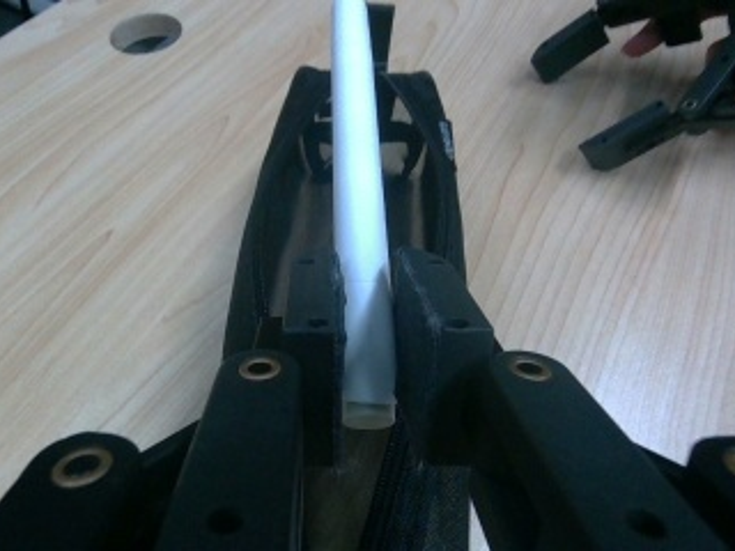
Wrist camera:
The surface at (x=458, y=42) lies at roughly 0.339 m from the camera.
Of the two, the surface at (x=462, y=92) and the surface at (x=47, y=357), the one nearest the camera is the surface at (x=47, y=357).
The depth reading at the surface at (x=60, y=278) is 0.221 m.
